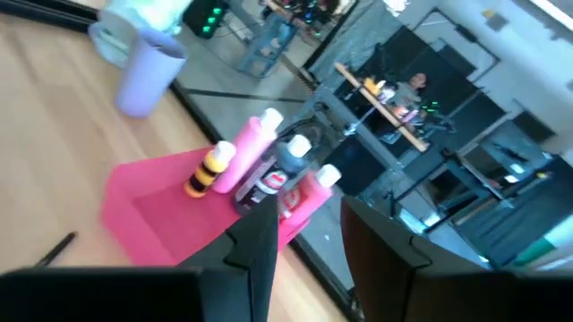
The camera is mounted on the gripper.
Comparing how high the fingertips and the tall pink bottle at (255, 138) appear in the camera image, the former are lower.
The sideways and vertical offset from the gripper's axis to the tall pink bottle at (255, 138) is 0.05 meters to the left and 0.07 meters down.
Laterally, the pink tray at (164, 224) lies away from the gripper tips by 0.17 meters to the left.
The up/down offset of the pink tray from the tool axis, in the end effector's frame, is 0.16 meters down.
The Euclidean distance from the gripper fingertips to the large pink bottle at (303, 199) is 0.32 meters.
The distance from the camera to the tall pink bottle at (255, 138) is 0.43 meters.
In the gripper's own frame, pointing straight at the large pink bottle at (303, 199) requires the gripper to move down.
